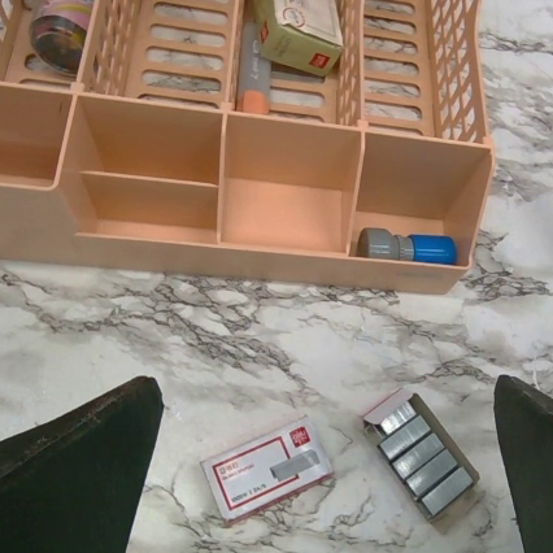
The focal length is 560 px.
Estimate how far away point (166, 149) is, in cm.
34.3
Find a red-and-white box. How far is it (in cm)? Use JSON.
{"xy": [273, 466], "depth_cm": 32.4}
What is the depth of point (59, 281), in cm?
35.3
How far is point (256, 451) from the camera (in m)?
0.33
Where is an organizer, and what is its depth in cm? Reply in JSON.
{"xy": [101, 175], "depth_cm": 32.0}
